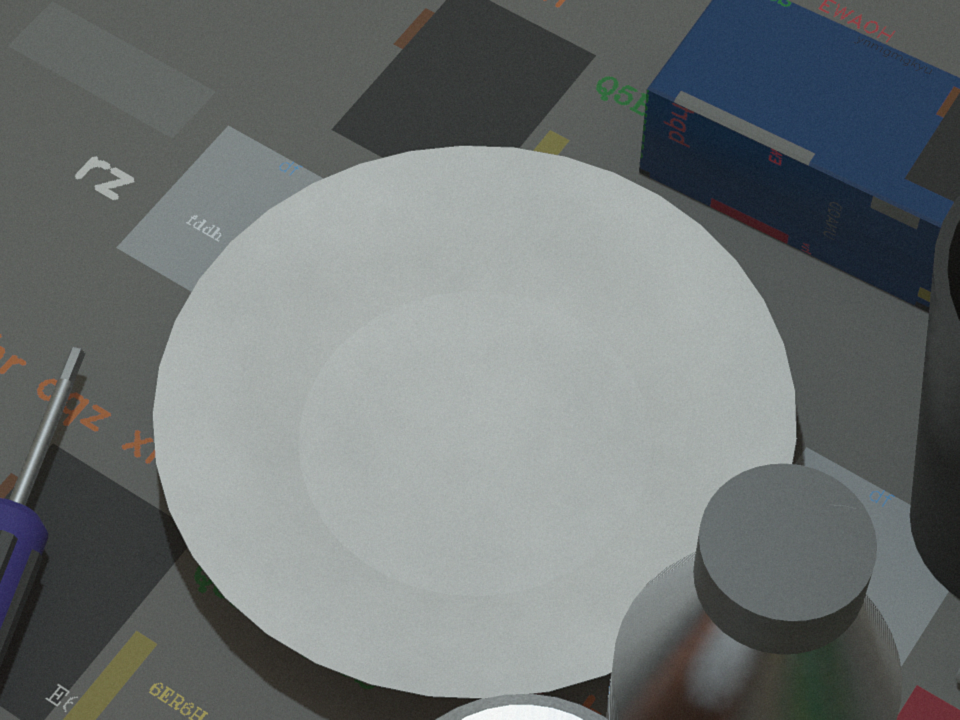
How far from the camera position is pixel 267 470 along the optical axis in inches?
23.56

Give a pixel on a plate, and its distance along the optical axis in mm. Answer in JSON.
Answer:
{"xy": [462, 414], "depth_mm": 612}

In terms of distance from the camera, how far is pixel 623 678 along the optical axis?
1.453 feet

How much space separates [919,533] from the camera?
588mm

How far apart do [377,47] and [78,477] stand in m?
0.16

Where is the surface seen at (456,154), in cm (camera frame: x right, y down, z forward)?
(-0.6, -5.5, 63.5)

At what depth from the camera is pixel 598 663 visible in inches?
21.90

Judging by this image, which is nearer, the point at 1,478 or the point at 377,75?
the point at 1,478

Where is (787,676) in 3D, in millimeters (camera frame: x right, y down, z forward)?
(53, 55, 415)

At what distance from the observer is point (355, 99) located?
2.203 ft

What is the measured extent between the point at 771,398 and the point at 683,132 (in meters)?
0.08

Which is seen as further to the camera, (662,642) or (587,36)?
(587,36)

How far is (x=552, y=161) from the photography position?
63.3 cm

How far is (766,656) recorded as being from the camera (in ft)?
1.35

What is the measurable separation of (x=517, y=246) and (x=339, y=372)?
0.06 m

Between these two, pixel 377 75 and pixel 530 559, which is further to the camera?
pixel 377 75

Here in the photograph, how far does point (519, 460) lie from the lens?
60.5 centimetres

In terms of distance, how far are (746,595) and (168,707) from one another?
0.22 meters
